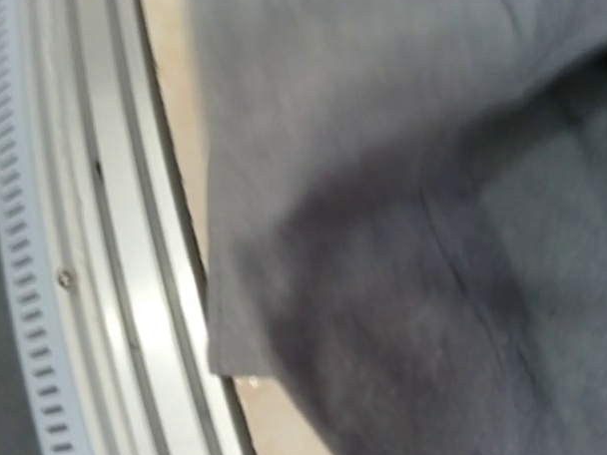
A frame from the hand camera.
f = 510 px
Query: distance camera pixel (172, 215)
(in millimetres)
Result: Around 243 mm.
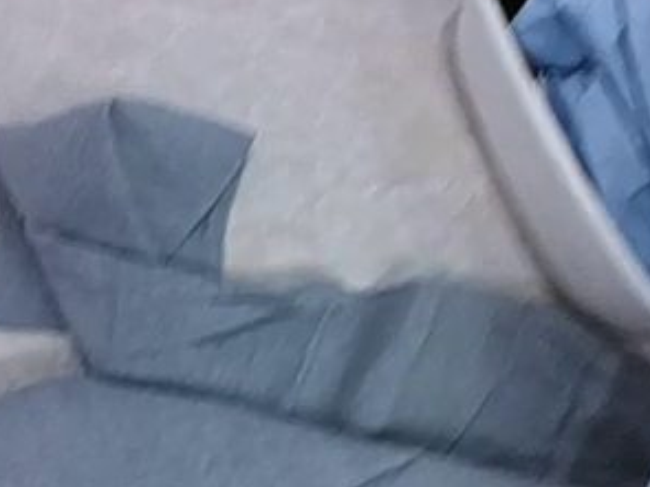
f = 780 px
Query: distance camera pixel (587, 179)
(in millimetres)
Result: Around 382 mm.
